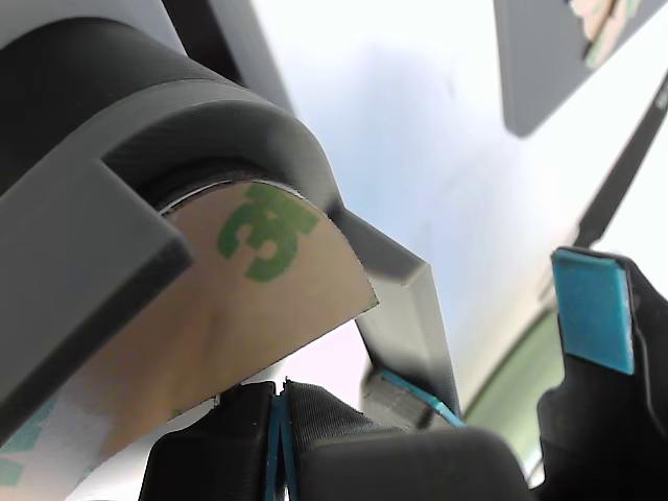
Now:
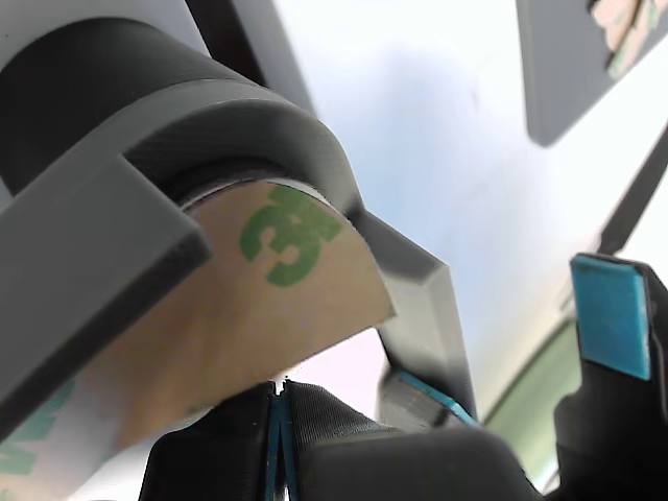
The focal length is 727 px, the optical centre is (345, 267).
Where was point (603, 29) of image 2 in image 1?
[581, 19]
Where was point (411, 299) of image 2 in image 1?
[394, 297]
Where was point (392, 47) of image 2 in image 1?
[368, 41]
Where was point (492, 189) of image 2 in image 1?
[469, 181]
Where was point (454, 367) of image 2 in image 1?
[437, 366]
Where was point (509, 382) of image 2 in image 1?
[489, 373]
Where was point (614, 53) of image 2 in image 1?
[591, 43]
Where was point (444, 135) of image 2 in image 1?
[420, 128]
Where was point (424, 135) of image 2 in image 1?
[400, 128]
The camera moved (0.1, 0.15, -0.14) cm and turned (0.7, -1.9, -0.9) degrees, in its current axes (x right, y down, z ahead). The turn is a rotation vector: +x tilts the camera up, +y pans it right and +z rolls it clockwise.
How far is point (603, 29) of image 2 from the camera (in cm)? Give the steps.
In image 1: (581, 19)
Lens distortion: too large to triangulate
Depth by eye ≈ 33.6 cm
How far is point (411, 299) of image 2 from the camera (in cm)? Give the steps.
In image 1: (394, 297)
Lens distortion: small
With the camera's turn undone = (394, 297) rotated by (-0.7, 1.9, 0.9) degrees = (418, 307)
Shift in y = 307 - 299 = 8 px, too small to triangulate
Depth by eye ≈ 12.7 cm
